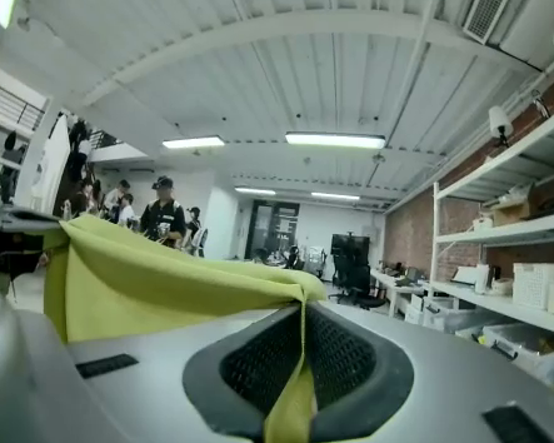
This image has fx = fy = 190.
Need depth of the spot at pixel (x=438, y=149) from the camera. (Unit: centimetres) 206.8 centimetres.
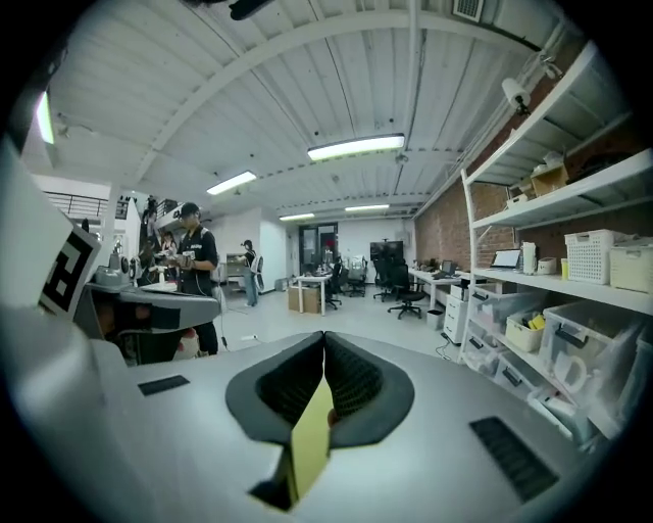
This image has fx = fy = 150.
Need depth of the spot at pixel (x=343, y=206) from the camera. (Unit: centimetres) 433.9 centimetres.
